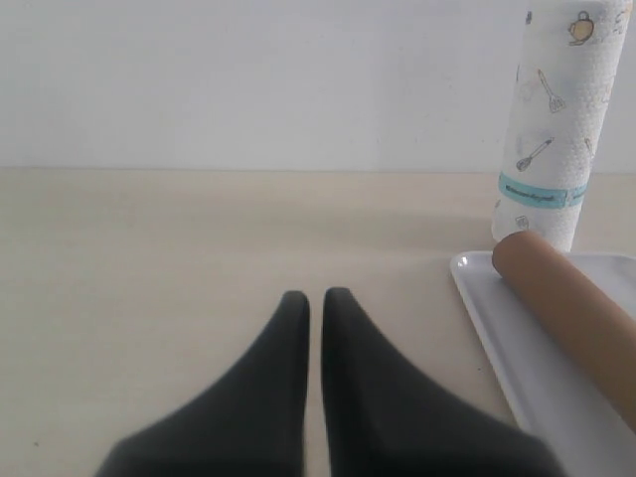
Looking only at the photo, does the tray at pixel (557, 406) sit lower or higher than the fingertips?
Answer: lower
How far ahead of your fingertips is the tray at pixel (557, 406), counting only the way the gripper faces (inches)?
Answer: 6.7 in
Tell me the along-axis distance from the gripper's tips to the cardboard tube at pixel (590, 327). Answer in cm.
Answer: 20.4 cm
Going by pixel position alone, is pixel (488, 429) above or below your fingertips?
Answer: below
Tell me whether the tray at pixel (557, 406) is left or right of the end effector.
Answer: right
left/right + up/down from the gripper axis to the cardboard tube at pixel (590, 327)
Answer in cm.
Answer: right: 19.6 cm; down: 12.8 cm
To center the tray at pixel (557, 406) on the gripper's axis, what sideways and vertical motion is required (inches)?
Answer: right: 6.4 in; down: 6.7 in
